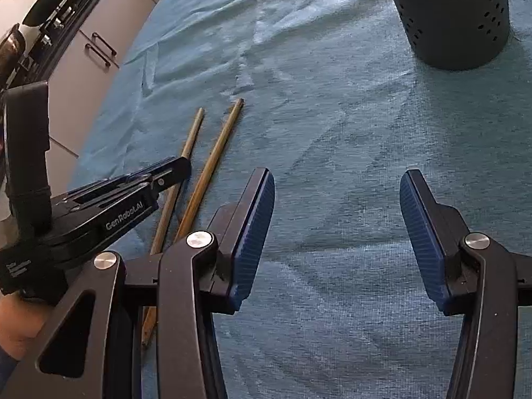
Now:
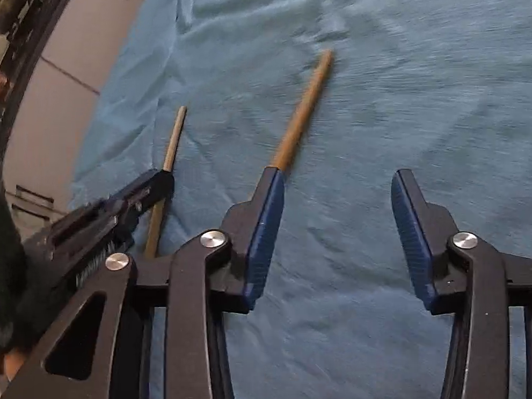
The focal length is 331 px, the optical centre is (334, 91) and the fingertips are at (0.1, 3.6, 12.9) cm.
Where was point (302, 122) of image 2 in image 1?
[219, 151]
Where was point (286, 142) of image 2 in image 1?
[208, 166]
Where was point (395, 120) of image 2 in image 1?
[280, 142]
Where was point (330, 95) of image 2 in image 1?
[239, 130]
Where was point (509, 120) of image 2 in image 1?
[356, 131]
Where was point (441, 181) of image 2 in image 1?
[306, 180]
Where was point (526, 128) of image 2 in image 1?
[369, 135]
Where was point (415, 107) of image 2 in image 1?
[293, 131]
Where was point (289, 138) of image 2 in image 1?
[210, 163]
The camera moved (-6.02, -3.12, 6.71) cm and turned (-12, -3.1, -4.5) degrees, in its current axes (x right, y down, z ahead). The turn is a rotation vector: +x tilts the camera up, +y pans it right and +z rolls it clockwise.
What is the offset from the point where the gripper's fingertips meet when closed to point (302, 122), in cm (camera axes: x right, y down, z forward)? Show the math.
Match in image 1: (219, 151)
Lens distortion: too large to triangulate
Estimated depth ≈ 19.2 cm
Right of the camera = (x - centre x) × depth / focal length = (302 - 334) × 19.2 / 331 = -1.9 cm
Down from the camera = (y - centre y) × depth / focal length = (122 - 91) × 19.2 / 331 = 1.8 cm
From the fingertips = (right, down, depth) - fingertips = (-1.9, 1.8, 19.2) - (0.1, 3.6, 12.9) = (-2.0, -1.8, 6.3) cm
Between the fingers? no
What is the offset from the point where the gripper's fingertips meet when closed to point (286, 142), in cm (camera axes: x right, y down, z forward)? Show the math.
Match in image 1: (208, 166)
Lens distortion: too large to triangulate
Estimated depth ≈ 18.7 cm
Right of the camera = (x - centre x) × depth / focal length = (286 - 334) × 18.7 / 331 = -2.7 cm
Down from the camera = (y - centre y) × depth / focal length = (142 - 91) × 18.7 / 331 = 2.9 cm
From the fingertips = (right, down, depth) - fingertips = (-2.7, 2.9, 18.7) - (0.1, 3.6, 12.9) = (-2.8, -0.7, 5.8) cm
Between the fingers? no
